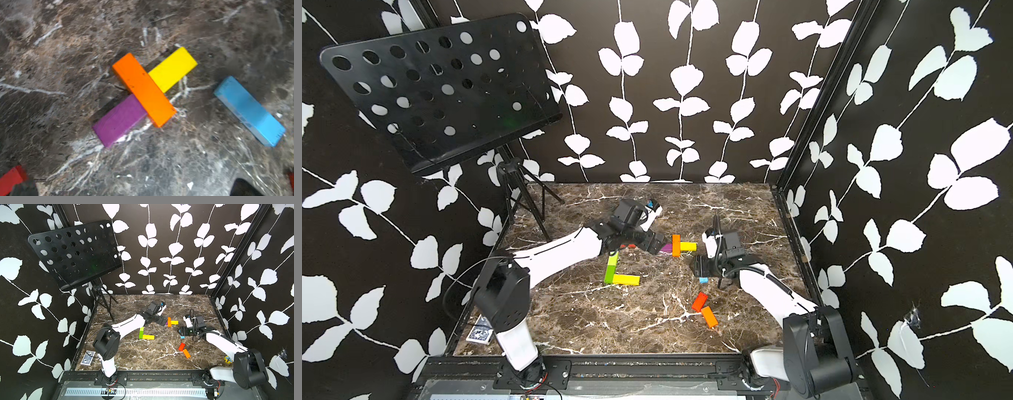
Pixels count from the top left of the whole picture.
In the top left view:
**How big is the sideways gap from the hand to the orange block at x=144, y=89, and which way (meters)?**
Right: 0.018m.

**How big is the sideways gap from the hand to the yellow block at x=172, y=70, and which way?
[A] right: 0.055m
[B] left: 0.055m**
A

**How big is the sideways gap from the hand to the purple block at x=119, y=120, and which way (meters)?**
Left: 0.012m.

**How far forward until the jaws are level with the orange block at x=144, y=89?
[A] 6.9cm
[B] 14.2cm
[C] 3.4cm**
B

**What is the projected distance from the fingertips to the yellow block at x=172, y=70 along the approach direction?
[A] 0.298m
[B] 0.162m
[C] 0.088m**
B

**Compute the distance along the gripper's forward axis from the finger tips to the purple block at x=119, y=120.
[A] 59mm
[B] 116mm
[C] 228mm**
B

